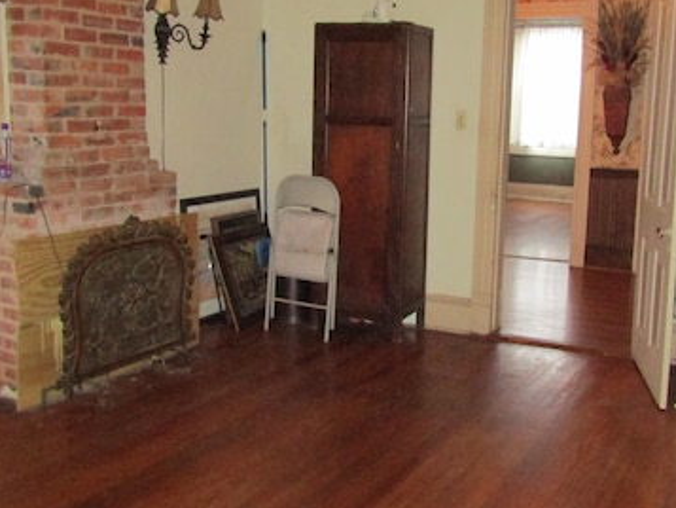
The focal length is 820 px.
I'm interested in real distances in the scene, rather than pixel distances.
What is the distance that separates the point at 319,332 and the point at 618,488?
2.53 meters

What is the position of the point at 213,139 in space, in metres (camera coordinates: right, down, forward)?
(-0.82, -0.76, 5.51)

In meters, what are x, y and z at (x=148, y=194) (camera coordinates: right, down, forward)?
(-1.03, -0.33, 4.57)

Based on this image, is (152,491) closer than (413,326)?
Yes

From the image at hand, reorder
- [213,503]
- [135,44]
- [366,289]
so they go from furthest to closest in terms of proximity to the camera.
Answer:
[366,289] > [135,44] > [213,503]

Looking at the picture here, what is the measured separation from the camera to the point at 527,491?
324 cm

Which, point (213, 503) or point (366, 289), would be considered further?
point (366, 289)

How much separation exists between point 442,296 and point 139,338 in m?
2.06

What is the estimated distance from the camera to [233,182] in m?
5.75

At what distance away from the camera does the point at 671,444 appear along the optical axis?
3678 millimetres

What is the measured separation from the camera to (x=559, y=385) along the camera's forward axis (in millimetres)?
4445

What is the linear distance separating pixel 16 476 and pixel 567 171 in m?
10.1

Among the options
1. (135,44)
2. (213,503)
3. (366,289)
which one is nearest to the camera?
(213,503)

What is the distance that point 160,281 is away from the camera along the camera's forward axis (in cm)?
457

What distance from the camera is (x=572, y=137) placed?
1199 centimetres

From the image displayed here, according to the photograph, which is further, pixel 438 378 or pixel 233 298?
pixel 233 298

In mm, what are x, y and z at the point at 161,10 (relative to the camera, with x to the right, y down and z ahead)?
(-986, -1371, 4669)

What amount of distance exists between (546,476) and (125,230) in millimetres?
2412

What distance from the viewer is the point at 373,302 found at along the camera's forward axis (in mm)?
5277

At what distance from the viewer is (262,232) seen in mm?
5804

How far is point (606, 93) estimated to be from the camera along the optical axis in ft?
26.2

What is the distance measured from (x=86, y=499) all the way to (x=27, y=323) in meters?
1.17

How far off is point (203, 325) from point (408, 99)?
1983mm
